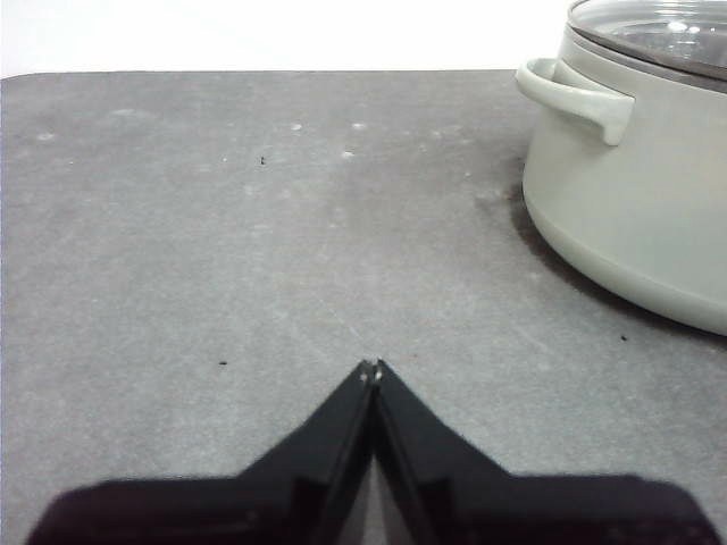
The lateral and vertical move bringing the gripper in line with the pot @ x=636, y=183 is 13.4 cm right and 2.2 cm up.
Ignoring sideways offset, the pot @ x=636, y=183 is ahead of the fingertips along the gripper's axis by 14.8 cm.
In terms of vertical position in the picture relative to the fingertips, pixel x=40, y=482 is further down.
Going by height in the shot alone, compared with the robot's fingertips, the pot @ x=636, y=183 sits higher.
